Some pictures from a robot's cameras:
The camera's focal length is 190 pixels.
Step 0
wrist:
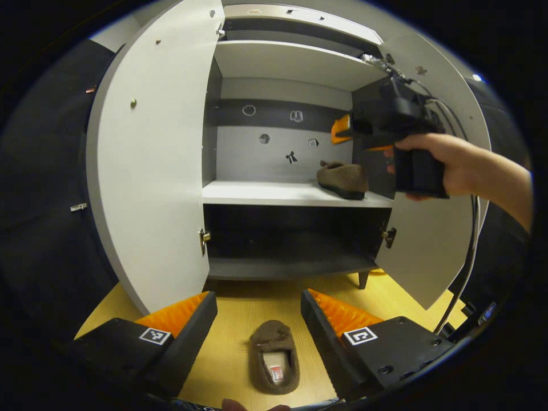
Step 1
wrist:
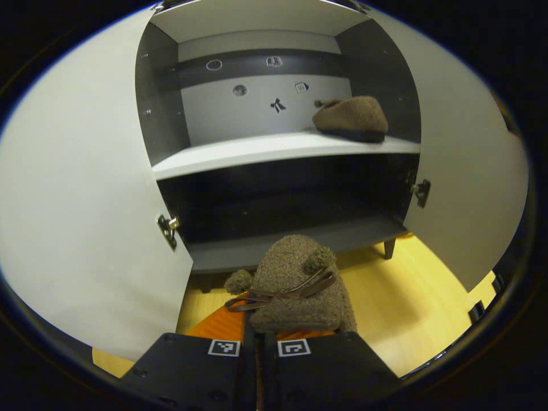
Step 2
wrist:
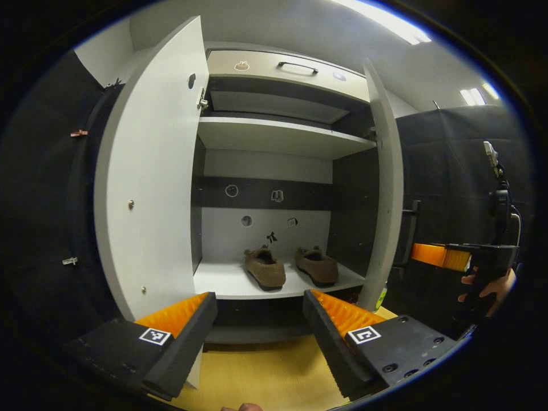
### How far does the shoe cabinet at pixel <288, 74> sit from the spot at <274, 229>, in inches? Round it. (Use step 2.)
23 in

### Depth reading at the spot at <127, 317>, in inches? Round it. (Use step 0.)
10 in

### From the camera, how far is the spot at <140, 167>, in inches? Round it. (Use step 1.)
7 in

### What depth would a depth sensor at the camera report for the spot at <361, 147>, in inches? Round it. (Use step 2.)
19 in

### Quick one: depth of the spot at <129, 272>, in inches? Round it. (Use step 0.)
4 in

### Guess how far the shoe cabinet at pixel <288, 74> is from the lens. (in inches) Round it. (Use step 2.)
15 in

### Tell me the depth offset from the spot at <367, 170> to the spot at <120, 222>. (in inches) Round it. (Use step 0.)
-17 in

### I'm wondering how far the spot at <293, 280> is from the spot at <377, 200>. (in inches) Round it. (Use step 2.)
13 in

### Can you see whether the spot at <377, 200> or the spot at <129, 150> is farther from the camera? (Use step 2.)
The spot at <377, 200>

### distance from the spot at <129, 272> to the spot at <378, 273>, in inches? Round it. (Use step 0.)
27 in

